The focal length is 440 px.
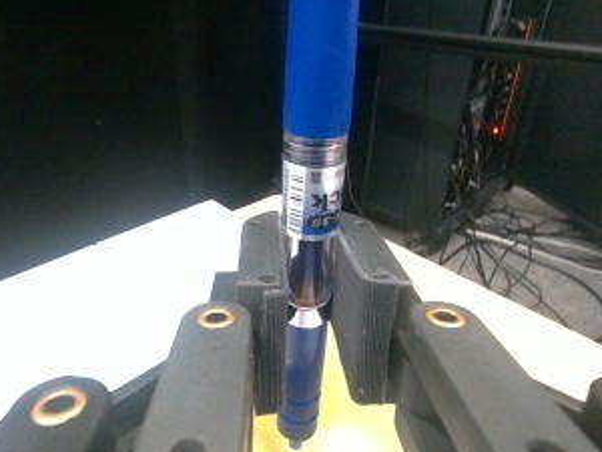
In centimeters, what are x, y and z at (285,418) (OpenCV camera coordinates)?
(-0.4, 4.5, 10.3)

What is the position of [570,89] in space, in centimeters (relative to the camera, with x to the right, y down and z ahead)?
(98.2, -50.2, 169.0)

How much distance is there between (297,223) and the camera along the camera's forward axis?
0.250 feet

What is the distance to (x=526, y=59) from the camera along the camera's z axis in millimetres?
855

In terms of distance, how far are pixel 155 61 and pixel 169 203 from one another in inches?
15.27

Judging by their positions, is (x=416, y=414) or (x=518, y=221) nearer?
(x=416, y=414)

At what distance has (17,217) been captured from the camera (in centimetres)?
92.9

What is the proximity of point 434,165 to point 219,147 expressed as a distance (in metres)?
0.698

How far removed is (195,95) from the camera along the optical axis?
116.1 cm

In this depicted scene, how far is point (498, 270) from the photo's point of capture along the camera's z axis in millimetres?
1568

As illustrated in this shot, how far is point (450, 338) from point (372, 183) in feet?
4.611

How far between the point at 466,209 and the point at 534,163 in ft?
1.257

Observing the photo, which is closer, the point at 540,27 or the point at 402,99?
the point at 402,99

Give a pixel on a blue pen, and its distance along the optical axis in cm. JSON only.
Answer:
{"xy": [318, 131], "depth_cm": 6.8}

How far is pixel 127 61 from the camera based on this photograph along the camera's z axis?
39.21 inches

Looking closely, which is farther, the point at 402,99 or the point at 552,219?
the point at 552,219

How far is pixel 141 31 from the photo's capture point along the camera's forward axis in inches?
39.22

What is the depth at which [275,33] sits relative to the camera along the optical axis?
1281mm
